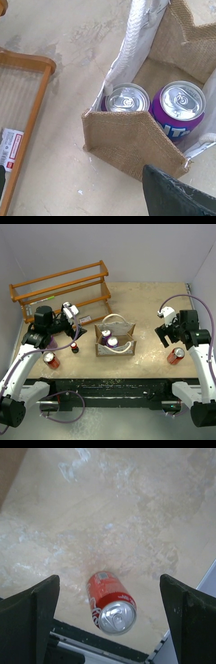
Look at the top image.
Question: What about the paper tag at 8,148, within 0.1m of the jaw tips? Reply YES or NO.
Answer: NO

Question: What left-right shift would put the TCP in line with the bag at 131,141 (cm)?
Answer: right 6.8cm

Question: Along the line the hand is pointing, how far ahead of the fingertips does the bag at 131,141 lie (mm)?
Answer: approximately 115mm

